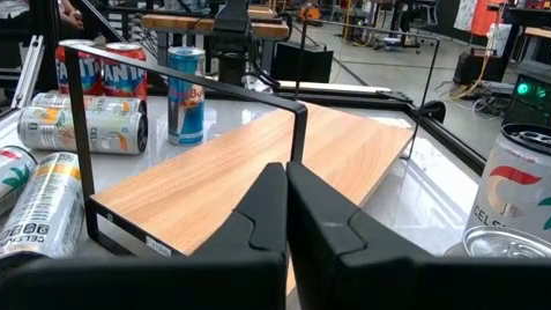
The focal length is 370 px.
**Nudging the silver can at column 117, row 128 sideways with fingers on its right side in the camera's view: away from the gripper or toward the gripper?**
away from the gripper

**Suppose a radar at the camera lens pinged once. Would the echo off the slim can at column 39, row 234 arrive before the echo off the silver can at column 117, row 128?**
yes

